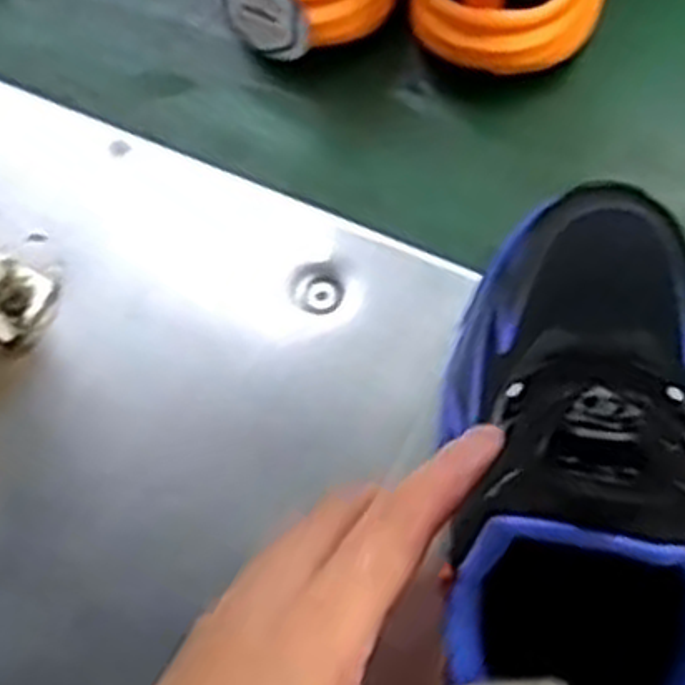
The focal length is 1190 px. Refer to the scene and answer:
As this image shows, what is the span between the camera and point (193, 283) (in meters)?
0.48

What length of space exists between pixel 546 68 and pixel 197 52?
15.9 cm

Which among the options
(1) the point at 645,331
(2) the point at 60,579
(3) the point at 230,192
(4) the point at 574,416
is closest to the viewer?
(4) the point at 574,416

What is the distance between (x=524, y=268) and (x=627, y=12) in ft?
0.54

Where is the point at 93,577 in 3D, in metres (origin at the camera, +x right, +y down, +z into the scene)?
(-0.091, 0.086, 0.451)

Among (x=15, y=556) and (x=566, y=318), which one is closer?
(x=566, y=318)

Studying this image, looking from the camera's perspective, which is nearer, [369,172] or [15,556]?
[15,556]

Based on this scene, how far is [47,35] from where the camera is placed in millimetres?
552

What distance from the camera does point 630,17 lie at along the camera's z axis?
0.51m

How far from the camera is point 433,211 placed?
502mm

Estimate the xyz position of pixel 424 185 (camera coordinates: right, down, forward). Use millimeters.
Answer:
(36, -68, 509)

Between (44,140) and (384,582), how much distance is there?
28.5 cm

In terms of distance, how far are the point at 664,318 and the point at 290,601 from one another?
0.16 metres

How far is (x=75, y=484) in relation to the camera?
46.3 centimetres

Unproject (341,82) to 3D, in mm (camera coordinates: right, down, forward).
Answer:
(0, -117, 529)

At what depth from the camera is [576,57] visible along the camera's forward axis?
50.8 centimetres

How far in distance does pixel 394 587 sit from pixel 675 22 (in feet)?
1.01

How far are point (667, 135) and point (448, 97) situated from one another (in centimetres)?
9.7

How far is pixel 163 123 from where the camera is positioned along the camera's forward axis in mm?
531

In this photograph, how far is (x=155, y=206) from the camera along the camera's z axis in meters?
0.49

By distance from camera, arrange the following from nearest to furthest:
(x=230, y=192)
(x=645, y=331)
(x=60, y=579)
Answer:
(x=645, y=331) < (x=60, y=579) < (x=230, y=192)

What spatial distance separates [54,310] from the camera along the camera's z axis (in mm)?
484

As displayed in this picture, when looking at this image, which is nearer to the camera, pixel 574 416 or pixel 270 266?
pixel 574 416
